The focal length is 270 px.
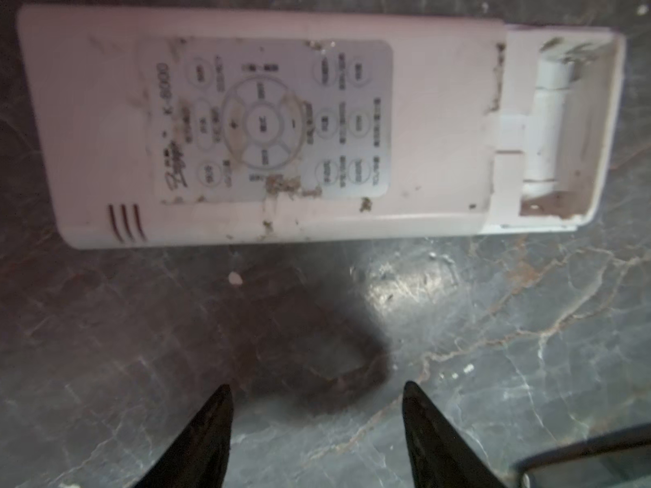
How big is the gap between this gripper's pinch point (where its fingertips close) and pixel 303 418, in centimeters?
1.8

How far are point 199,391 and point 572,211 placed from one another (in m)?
0.142

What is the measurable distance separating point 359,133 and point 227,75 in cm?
3.5

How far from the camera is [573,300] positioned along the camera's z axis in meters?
0.110

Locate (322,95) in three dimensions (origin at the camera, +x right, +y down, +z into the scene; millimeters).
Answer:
(-1, -35, 69)

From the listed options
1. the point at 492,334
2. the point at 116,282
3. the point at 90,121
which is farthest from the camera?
the point at 492,334

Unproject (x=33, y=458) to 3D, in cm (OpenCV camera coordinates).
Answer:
(-10.6, 7.2, 9.6)

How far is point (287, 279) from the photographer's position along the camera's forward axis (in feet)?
0.308

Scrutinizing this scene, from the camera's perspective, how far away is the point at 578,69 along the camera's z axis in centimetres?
9.1

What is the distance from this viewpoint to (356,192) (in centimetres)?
7.5

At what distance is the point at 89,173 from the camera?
0.067 m

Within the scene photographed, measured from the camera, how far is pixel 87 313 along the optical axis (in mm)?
88

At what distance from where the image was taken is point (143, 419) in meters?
0.098

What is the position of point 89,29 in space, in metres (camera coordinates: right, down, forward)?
(-0.055, -0.047, 0.062)

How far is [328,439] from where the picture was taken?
0.359 ft

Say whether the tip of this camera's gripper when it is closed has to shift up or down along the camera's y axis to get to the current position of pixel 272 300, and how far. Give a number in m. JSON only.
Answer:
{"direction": "up", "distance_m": 0.032}

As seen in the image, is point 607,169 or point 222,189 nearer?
point 222,189

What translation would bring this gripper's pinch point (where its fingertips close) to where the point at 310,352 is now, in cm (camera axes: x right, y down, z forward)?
(-0.2, -1.3, 0.6)

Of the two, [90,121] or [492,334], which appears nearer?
[90,121]

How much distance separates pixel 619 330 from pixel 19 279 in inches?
8.67

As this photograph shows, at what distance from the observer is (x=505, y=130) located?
7.7 cm

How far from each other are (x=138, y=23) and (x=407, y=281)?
0.102 metres

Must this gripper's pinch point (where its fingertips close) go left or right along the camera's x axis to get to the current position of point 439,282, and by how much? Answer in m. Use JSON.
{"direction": "right", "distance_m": 0.045}

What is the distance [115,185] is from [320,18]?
0.065 metres

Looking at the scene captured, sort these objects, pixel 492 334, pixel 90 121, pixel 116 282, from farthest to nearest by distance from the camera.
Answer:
pixel 492 334, pixel 116 282, pixel 90 121

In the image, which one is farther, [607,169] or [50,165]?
[607,169]

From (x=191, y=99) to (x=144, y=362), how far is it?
0.270ft
